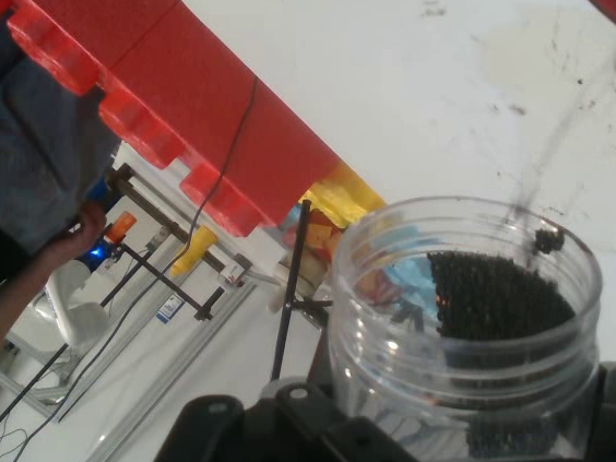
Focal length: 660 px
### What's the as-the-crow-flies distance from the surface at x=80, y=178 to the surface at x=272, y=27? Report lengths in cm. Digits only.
58.2

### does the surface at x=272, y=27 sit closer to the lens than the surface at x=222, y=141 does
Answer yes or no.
Yes

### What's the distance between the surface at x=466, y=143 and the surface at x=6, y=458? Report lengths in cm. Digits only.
405.1

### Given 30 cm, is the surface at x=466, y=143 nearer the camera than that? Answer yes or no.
No

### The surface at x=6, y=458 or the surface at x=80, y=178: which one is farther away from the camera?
surface at x=6, y=458

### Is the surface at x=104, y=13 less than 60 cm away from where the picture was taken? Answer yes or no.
No

